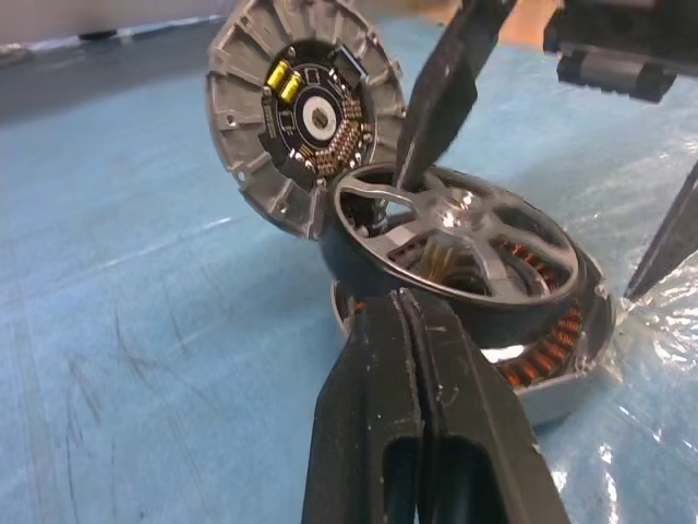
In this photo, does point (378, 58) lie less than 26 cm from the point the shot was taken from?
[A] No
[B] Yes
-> B
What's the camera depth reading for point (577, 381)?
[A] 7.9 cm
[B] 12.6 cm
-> B
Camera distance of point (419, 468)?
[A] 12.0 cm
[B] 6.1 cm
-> B
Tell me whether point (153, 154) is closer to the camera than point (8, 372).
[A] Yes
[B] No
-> B
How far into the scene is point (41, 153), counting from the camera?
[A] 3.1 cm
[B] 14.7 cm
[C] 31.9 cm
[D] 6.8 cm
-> C
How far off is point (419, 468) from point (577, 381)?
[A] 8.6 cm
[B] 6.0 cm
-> A
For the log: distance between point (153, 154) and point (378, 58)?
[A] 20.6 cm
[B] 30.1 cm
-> A
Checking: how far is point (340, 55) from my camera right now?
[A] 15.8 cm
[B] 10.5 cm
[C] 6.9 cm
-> A
